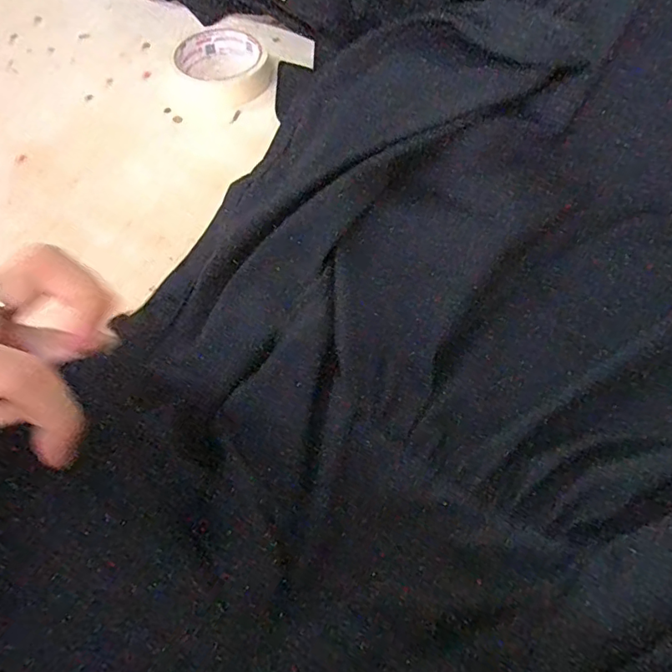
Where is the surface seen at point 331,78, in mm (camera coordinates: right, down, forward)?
(-3, -208, 416)

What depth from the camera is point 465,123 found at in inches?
14.65

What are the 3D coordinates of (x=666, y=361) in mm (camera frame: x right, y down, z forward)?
(206, 16, 321)

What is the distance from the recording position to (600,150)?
0.384m

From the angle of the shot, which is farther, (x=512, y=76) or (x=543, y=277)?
(x=512, y=76)

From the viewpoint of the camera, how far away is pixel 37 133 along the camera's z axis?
46.3 centimetres

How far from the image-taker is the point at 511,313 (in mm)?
339

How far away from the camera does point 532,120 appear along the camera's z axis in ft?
1.258

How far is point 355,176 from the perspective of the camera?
1.103 ft

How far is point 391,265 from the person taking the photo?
0.331 meters

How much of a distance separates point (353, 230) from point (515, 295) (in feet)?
0.383

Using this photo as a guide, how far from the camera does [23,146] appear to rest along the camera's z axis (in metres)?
0.455

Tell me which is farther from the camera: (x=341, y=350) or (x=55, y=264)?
(x=341, y=350)

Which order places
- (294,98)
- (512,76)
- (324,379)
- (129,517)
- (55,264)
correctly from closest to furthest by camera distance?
(55,264) < (324,379) < (129,517) < (512,76) < (294,98)

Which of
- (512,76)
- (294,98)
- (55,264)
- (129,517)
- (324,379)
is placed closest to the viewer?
(55,264)

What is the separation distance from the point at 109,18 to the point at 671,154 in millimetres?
558

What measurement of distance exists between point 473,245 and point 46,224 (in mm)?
333

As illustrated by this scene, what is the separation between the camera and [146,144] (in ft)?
1.488

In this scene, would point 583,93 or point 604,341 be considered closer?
point 604,341

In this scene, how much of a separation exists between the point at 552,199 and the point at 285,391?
0.774ft

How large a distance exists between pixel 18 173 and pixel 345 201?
29.9 cm

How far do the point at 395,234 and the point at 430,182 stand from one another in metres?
0.050

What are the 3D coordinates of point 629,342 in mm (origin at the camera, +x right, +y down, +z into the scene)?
(187, 4, 330)
